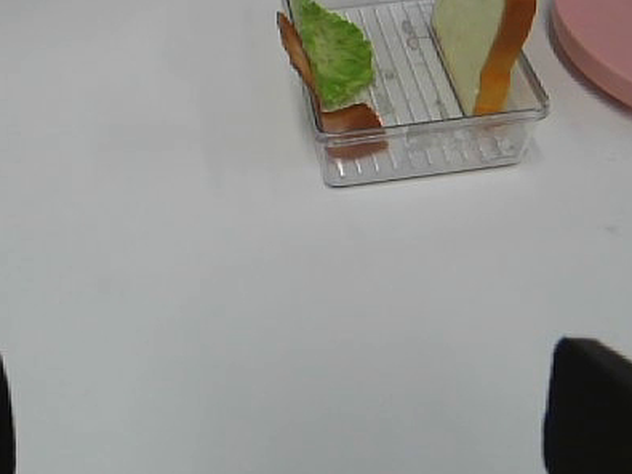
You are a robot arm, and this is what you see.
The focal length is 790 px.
Q1. Depth of the point at (0, 61) from the viewer?
A1. 54 centimetres.

Q2. Which object lies further away from the lens, the point at (357, 100) or the point at (48, 297)?
A2. The point at (357, 100).

Q3. Find the distance between the point at (354, 293) and the camera.
A3. 43 centimetres.

Q4. distance from camera to the point at (440, 104)?
A4. 52 centimetres.

Q5. How far away from the viewer does the point at (376, 194) sit?
A5. 47 centimetres.

Q6. Estimate the camera's range to the point at (90, 329).
A6. 41 centimetres.

Q7. Say how far the point at (440, 104) is from the point at (48, 297).
A7. 27 centimetres.

